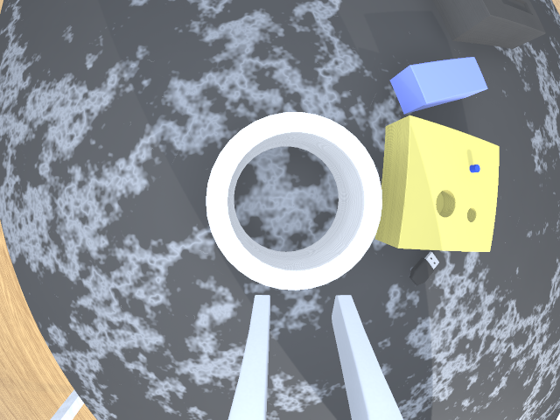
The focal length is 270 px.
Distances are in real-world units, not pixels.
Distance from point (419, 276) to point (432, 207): 67 mm
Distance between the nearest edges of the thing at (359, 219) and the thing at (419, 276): 71 mm
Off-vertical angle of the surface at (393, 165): 0°
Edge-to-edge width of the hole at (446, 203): 20 mm
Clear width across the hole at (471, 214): 11 mm
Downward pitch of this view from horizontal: 83°
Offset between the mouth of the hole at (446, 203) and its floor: 14 mm
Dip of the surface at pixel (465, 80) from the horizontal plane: 0°
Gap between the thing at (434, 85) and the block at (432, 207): 14 mm
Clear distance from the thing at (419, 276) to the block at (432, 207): 7 mm
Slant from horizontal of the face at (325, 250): 90°
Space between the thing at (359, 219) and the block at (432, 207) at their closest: 23 mm
